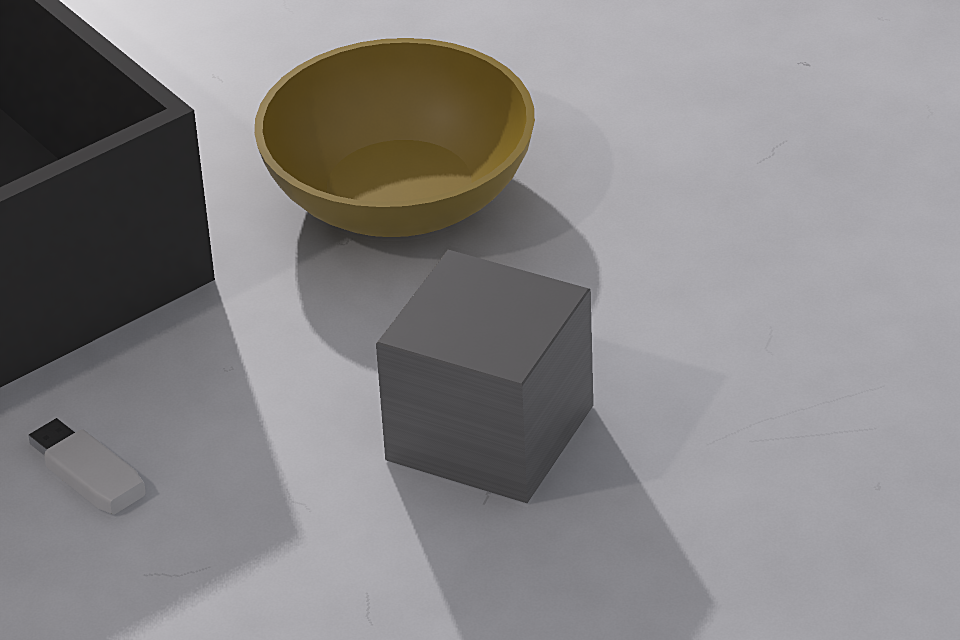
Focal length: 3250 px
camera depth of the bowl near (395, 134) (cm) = 120.5
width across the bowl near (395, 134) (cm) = 9.8
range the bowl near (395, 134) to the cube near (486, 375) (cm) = 19.8
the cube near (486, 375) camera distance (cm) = 102.9
